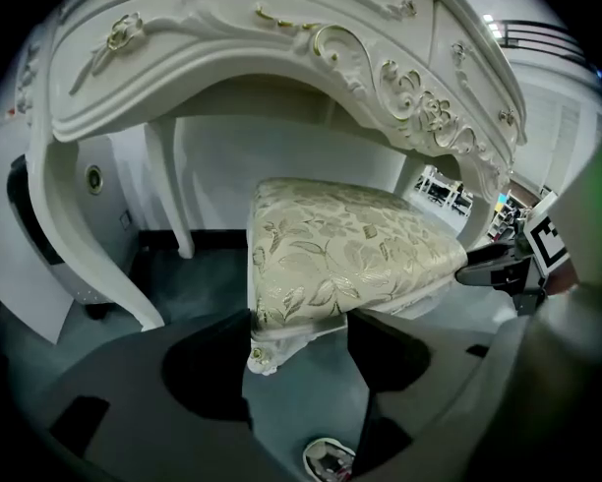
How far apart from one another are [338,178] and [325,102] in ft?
0.997

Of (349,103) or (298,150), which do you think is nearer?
(349,103)

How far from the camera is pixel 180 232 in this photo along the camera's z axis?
45.2cm

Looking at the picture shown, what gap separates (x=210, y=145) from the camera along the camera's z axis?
0.383 m

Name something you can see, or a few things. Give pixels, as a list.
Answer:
- stool (346, 255)

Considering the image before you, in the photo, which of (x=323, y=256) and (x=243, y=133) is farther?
(x=243, y=133)

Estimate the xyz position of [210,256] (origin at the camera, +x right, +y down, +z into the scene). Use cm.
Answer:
(-39.6, 6.8, 58.5)

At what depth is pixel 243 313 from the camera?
73 millimetres

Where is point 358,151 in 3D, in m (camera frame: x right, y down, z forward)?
(0.224, -0.345, 0.503)

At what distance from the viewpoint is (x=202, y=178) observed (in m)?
0.445

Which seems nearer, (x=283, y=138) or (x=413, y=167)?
(x=283, y=138)

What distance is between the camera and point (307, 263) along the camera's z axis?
95 millimetres

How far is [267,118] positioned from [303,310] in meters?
0.523

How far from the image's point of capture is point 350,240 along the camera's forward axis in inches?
4.35

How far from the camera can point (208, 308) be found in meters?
0.423

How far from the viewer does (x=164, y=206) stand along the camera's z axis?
0.375m

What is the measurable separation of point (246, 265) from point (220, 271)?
106 millimetres

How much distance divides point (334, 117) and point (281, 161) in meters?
0.226
